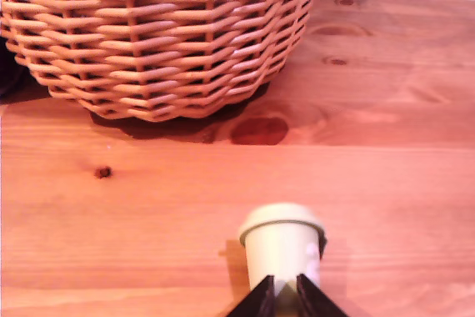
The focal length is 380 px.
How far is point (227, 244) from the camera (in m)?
0.18
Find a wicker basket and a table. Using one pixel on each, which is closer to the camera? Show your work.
Wicker basket: pixel (157, 53), depth ≈ 17.6 cm
Table: pixel (417, 193), depth ≈ 20.4 cm
Compare the depths: 17.6 < 20.4
Closer: wicker basket
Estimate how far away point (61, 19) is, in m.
0.16
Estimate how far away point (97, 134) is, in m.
0.22
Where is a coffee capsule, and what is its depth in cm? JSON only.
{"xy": [283, 245], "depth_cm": 13.5}
